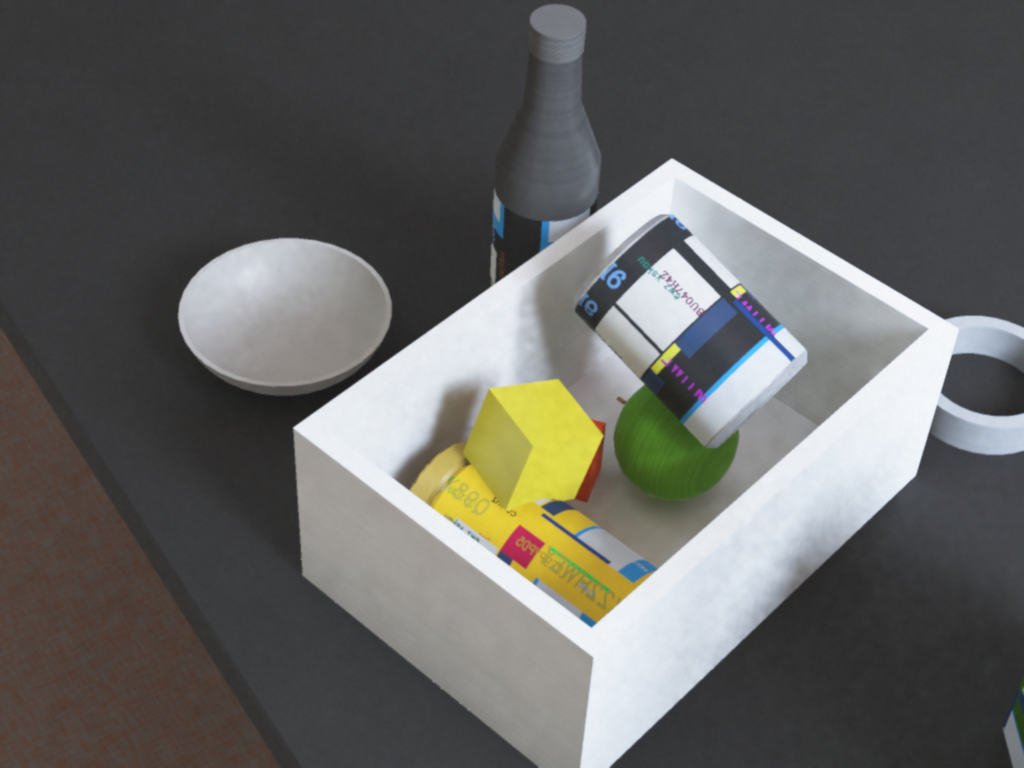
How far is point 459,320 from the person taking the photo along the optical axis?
1.010 m

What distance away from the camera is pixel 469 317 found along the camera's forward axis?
3.319 ft

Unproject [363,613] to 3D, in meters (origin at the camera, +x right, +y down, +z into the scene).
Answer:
(-0.079, 0.122, 1.010)

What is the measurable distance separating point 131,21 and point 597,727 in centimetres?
70.8

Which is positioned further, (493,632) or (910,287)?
(910,287)

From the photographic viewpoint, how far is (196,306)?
1145 mm

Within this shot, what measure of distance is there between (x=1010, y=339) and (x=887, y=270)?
10.2cm

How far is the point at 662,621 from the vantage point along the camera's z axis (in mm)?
908

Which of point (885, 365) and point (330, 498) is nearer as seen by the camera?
point (330, 498)

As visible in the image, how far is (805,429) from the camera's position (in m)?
1.125

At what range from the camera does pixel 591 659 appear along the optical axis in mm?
865

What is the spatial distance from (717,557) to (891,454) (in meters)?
0.176

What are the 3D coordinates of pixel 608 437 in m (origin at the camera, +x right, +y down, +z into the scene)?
(0.057, 0.031, 1.114)

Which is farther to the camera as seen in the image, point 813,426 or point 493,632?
point 813,426

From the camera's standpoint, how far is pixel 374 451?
3.290 feet

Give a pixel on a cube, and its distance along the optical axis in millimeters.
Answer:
(532, 443), 959 millimeters

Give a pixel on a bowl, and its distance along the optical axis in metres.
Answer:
(285, 315), 1.172 metres

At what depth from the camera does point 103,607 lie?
203.4cm

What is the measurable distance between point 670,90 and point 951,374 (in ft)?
1.039
